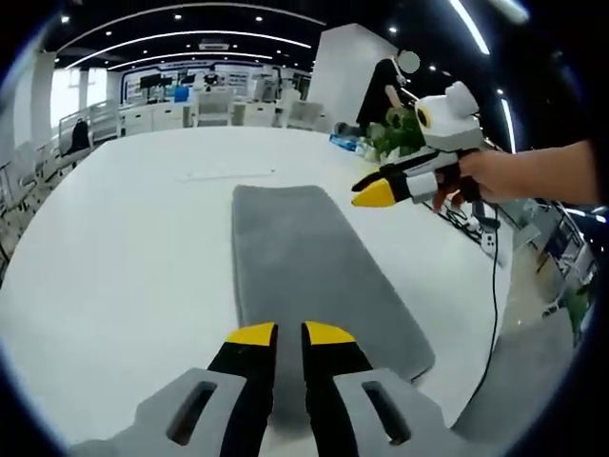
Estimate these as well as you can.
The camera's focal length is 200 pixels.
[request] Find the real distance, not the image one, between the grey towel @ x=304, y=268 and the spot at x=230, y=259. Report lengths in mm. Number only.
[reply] 95
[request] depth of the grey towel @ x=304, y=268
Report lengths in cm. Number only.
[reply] 25.7
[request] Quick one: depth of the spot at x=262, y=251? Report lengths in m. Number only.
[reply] 0.264
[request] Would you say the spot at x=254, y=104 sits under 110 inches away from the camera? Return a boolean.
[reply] True
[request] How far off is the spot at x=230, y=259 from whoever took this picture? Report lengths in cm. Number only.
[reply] 24.3
